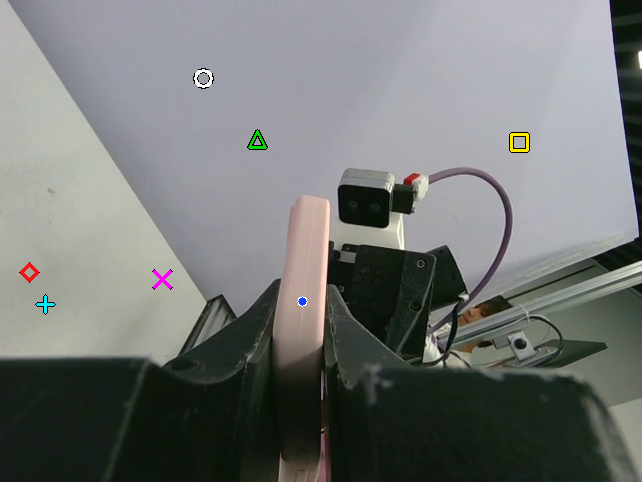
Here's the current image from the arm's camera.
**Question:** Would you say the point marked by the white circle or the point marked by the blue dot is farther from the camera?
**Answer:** The point marked by the white circle

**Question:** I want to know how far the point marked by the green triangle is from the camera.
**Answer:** 75.5 cm

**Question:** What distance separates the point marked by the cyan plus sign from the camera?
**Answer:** 46.7 cm

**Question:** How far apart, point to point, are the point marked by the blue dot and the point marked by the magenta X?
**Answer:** 67.0 cm

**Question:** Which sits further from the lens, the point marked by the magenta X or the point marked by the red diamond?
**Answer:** The point marked by the magenta X

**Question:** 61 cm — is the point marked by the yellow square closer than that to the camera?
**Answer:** No

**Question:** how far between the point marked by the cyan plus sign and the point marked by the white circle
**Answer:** 45.8 cm

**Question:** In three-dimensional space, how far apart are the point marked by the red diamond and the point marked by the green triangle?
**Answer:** 43.8 cm

